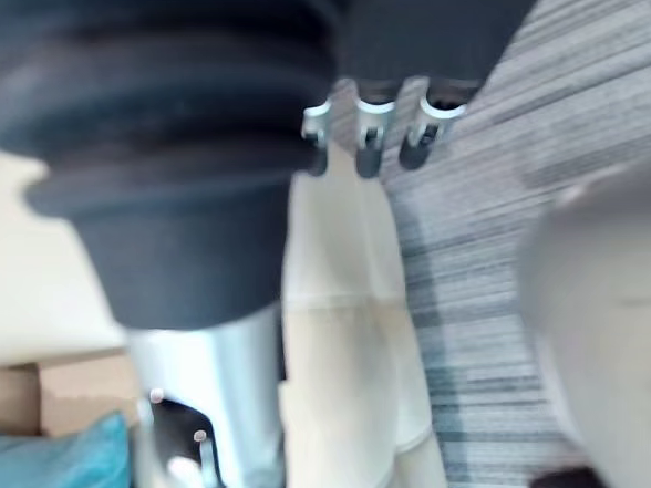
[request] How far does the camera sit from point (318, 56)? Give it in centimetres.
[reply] 6.5 cm or so.
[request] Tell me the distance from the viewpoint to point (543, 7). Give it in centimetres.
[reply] Roughly 58.1 cm from the viewpoint.
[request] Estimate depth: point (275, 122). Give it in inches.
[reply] 2.7 in.
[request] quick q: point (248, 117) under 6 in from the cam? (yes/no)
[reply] Yes
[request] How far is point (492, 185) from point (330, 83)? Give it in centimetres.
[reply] About 60.1 cm, straight-line.
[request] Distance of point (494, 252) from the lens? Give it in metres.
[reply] That's 0.579 m.
